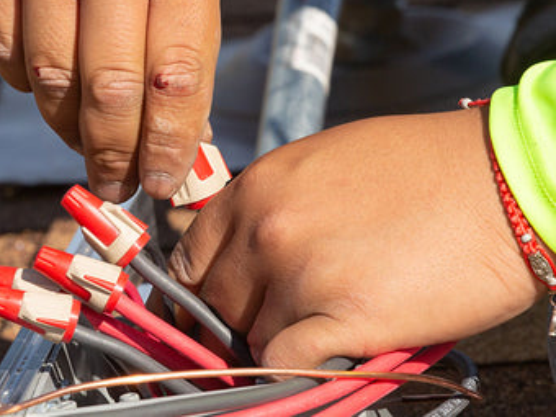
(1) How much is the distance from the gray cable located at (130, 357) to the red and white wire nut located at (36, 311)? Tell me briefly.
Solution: It comes to 4.4 centimetres.
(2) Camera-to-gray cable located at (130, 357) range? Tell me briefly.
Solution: Maybe 46.9 centimetres.
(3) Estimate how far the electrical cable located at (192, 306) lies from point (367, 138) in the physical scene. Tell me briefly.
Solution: I'd say 9.2 centimetres.
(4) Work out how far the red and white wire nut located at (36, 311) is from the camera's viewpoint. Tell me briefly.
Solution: Looks like 44.6 centimetres.
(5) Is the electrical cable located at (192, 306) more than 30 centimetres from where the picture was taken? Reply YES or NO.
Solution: YES
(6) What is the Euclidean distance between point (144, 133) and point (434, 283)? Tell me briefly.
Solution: Around 11.6 centimetres, point to point.
